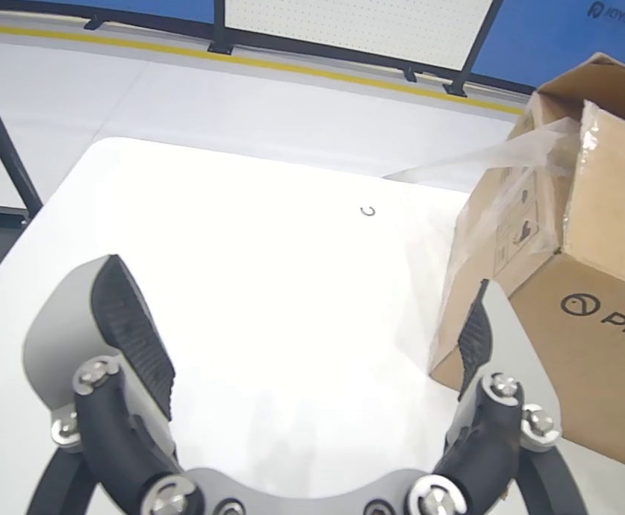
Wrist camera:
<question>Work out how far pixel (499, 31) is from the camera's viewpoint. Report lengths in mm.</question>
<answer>2035 mm</answer>
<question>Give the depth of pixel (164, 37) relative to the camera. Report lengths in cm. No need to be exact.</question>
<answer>206 cm</answer>
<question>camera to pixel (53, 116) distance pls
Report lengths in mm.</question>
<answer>1424 mm</answer>
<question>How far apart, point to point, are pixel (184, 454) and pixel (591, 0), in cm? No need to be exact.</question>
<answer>277 cm</answer>
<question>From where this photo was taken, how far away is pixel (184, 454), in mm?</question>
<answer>230 mm</answer>
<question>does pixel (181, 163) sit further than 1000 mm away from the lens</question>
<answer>No</answer>
